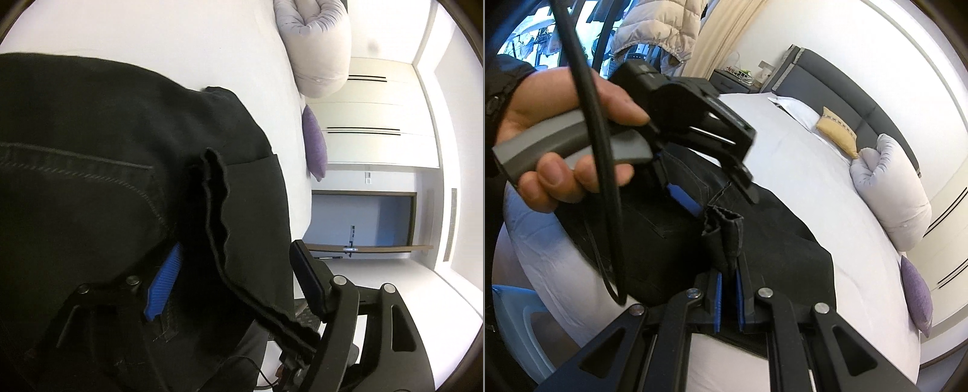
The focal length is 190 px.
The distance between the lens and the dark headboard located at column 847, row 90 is 1246 mm.
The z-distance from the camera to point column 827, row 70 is 1220 mm.
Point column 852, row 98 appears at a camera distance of 1263 mm.
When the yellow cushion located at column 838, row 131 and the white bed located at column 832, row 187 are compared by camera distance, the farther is the yellow cushion.
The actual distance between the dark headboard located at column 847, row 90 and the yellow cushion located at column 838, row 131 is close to 642 mm.
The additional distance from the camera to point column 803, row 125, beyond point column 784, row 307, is 1130 mm.
